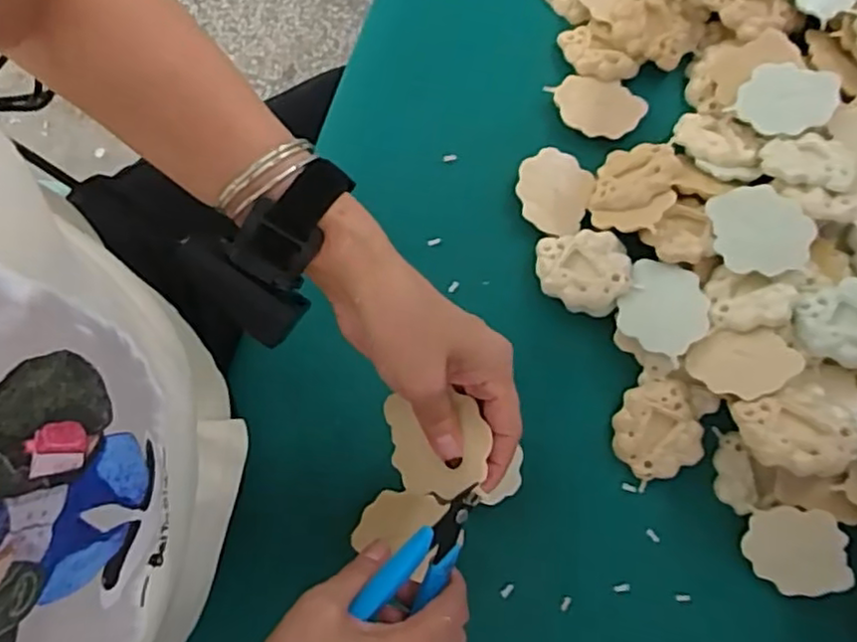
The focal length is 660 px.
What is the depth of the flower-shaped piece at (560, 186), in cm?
48.8
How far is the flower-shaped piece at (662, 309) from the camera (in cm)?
45.2
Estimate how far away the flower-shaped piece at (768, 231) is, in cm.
43.4
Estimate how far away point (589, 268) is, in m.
0.458
